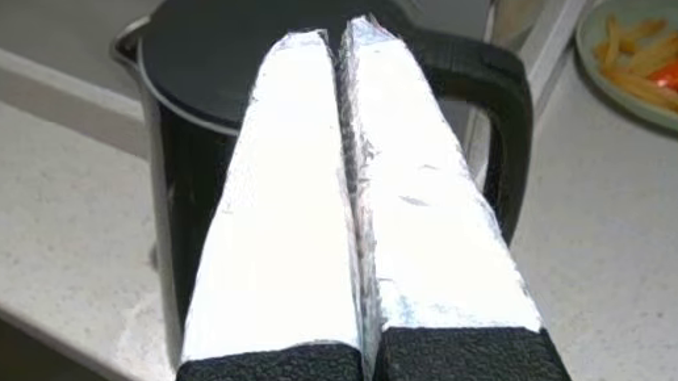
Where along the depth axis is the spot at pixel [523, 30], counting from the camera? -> 56.8 centimeters.
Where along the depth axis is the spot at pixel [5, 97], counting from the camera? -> 69.0 centimeters.
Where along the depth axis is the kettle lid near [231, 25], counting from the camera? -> 39.9 centimeters.
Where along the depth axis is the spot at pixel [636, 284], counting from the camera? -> 59.8 centimeters.
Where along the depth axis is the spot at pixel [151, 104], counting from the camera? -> 38.3 centimeters.
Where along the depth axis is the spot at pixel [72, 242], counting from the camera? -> 59.3 centimeters.
